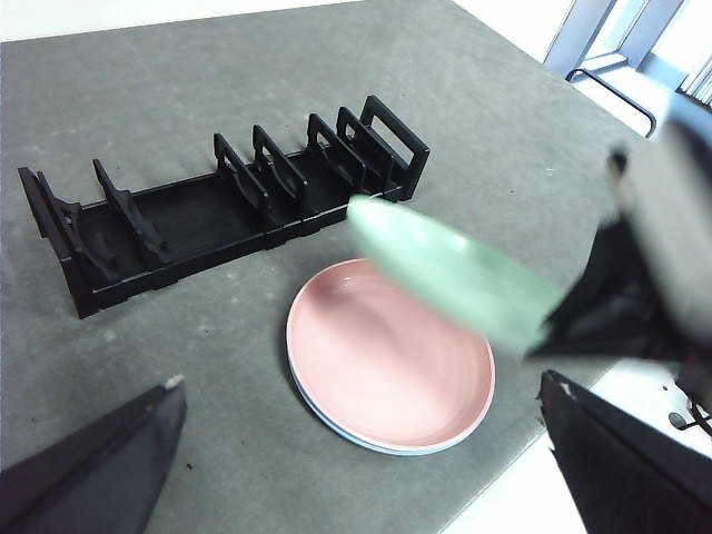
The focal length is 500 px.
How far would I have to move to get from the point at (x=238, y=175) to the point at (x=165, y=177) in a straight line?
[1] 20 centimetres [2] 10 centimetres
2
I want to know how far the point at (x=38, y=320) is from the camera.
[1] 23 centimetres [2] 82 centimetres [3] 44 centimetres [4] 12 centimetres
3
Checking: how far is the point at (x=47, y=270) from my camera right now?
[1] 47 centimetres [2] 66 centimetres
1
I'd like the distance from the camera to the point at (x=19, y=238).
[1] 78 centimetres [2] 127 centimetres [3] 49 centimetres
3
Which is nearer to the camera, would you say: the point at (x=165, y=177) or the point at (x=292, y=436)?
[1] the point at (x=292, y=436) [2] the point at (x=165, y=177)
1
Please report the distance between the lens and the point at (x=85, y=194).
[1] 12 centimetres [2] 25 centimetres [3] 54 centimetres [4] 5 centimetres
3
